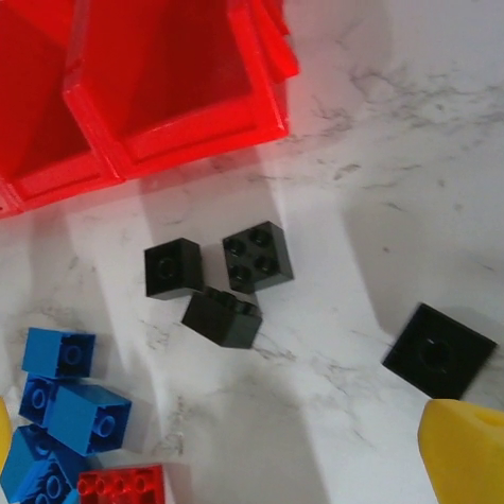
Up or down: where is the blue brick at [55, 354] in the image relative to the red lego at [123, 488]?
up
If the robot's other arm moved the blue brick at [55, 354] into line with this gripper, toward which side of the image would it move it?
right
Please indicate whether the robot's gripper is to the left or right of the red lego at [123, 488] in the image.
right
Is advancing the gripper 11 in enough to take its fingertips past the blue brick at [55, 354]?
yes
